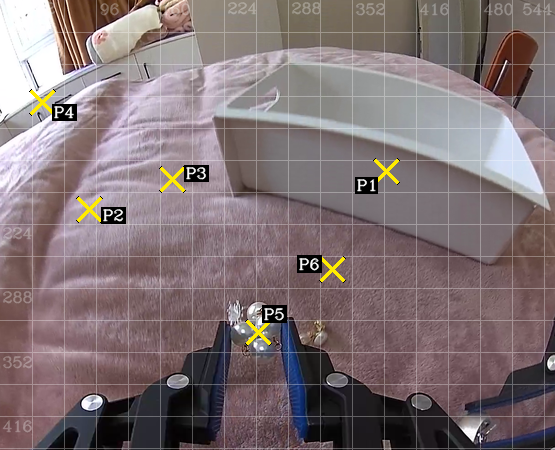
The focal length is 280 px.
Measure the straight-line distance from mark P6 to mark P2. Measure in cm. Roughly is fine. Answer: roughly 27 cm
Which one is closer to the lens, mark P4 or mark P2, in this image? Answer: mark P2
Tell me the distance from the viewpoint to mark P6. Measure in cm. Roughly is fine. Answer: roughly 23 cm
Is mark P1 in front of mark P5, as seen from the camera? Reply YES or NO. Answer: NO
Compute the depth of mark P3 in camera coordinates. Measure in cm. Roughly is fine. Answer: roughly 31 cm
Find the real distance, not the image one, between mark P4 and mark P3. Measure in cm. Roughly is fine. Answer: roughly 180 cm
